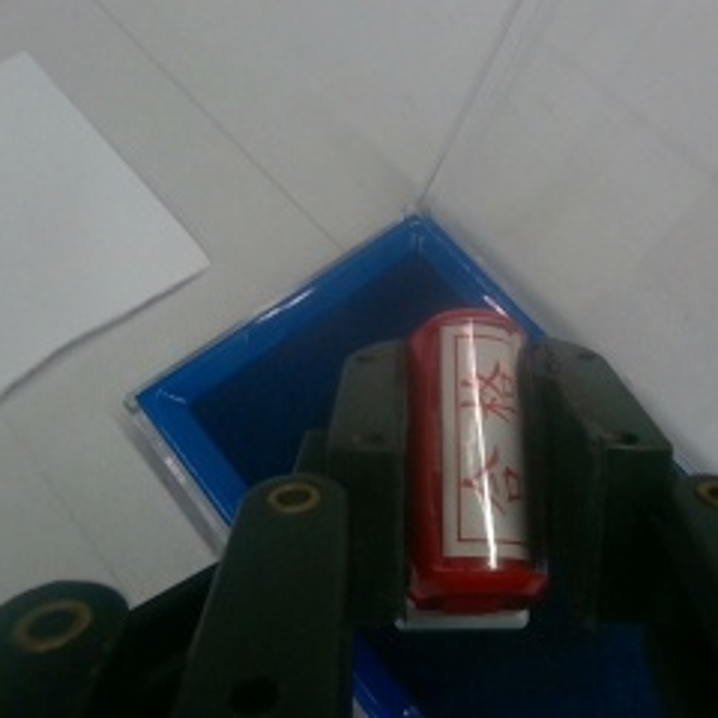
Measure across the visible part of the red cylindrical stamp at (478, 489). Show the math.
True size ~ 4.2 cm
Endpoints: (478, 309), (478, 611)
Apparent size = 611 - 309 = 302 px
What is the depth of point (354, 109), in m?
0.203
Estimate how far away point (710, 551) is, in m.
0.062
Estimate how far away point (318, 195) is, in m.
0.188
